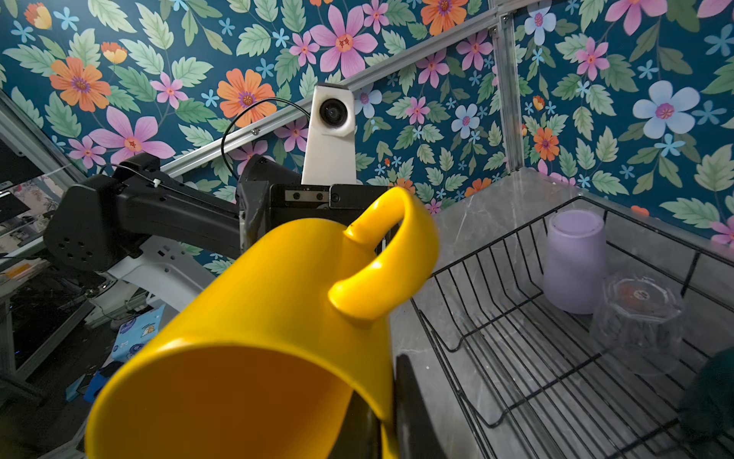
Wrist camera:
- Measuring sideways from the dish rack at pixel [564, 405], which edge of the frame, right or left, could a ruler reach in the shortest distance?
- Right.
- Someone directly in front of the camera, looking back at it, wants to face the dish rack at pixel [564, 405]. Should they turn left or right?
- Left.
